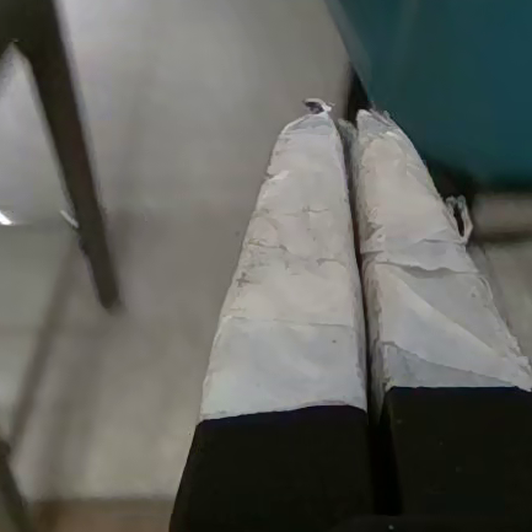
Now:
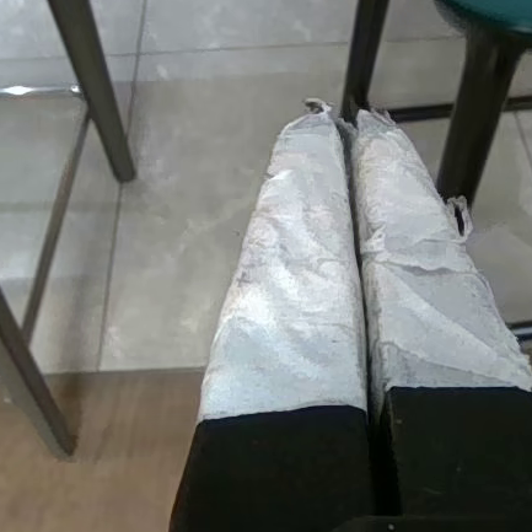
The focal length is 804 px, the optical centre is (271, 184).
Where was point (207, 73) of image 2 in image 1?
[192, 205]
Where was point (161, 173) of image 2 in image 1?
[145, 301]
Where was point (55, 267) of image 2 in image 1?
[41, 390]
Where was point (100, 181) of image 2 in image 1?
[85, 306]
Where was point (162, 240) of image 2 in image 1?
[144, 366]
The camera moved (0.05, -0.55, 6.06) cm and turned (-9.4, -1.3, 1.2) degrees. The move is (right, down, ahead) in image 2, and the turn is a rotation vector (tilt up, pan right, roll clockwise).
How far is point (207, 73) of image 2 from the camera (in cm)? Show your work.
Same point in image 1: (192, 205)
Lens distortion: small
Without the rotation = (192, 205) rotated by (9.4, 1.3, -1.2) degrees = (209, 74)
Disparity in x = 209 - 207 = 2 px, too small to triangulate
Depth ≈ 136.0 cm
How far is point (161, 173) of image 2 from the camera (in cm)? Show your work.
Same point in image 1: (145, 301)
Lens distortion: small
Without the rotation = (145, 301) rotated by (9.4, 1.3, -1.2) degrees = (166, 170)
Disparity in x = 166 - 161 = 5 px, too small to triangulate
Depth ≈ 121.4 cm
